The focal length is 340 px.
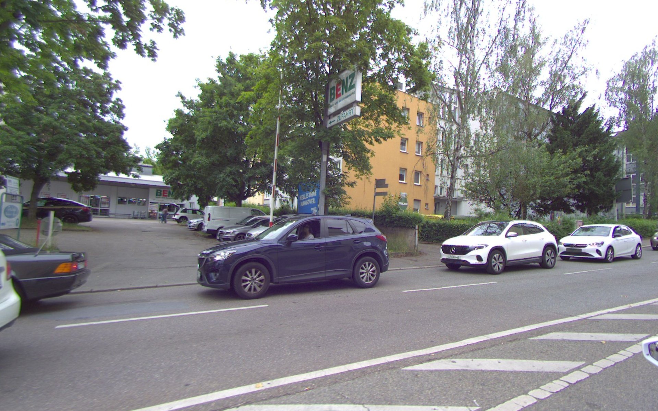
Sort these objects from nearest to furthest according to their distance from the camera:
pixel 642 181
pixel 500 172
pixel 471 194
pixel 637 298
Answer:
pixel 637 298 < pixel 500 172 < pixel 471 194 < pixel 642 181

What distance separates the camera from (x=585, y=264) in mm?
11817

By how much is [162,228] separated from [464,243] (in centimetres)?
2068

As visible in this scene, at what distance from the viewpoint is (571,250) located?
509 inches

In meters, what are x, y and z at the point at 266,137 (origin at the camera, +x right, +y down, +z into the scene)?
(-2.77, -2.89, 14.39)

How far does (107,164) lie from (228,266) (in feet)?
59.2

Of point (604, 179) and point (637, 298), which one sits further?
point (604, 179)

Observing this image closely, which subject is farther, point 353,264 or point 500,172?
point 500,172

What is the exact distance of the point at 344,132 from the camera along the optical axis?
464 inches

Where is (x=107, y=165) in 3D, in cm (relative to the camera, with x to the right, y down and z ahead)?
(-1334, -244, 2006)

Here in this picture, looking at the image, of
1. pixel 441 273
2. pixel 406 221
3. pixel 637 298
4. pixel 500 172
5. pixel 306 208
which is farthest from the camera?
pixel 306 208

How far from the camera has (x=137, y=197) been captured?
48478 millimetres

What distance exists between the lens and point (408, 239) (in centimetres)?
1447

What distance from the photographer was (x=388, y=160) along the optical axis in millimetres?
30563

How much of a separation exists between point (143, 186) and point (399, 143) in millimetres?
36021

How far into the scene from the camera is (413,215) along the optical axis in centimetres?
1441

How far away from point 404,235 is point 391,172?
1677 centimetres

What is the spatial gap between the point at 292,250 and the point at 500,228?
7208mm

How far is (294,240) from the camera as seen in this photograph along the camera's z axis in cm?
689

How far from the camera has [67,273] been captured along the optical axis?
5.74m

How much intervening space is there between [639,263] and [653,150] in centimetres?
3271

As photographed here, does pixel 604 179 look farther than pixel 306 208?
Yes

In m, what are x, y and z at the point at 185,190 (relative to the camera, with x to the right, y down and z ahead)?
(-13.64, -1.58, 31.50)
